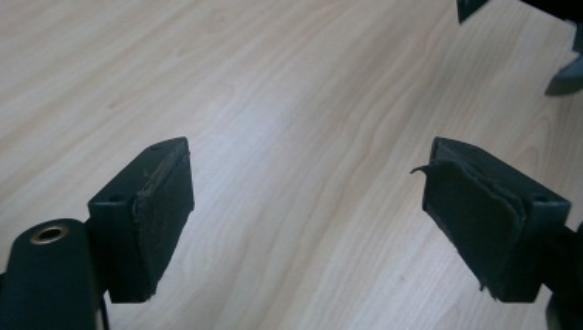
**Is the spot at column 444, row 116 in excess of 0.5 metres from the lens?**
no

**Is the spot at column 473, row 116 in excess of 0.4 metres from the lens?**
no

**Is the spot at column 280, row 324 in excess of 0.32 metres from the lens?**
no

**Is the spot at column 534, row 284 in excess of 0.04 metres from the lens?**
yes

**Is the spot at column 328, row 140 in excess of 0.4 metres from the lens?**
no

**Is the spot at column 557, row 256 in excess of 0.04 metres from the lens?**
yes

